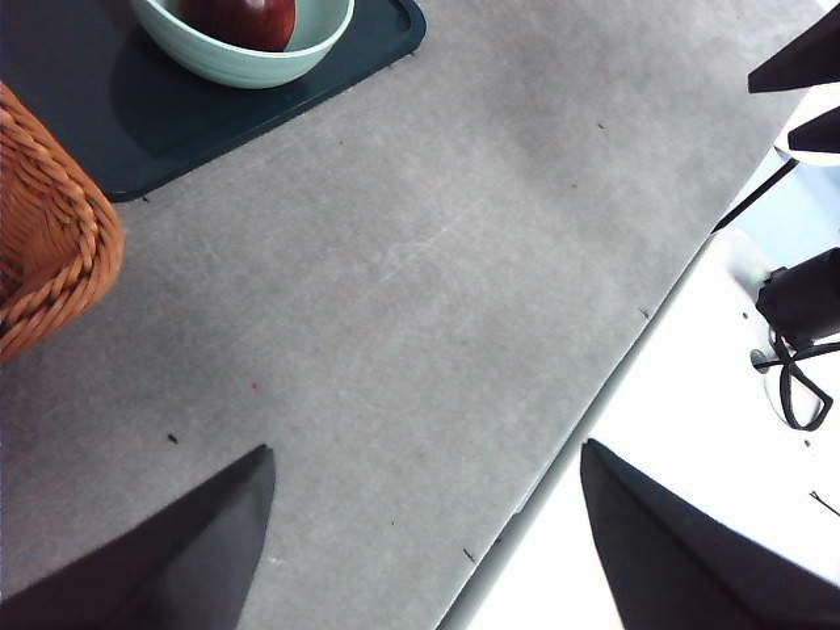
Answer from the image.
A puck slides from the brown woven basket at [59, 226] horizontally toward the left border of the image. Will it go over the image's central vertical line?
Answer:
No
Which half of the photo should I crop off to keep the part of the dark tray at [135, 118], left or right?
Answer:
Right
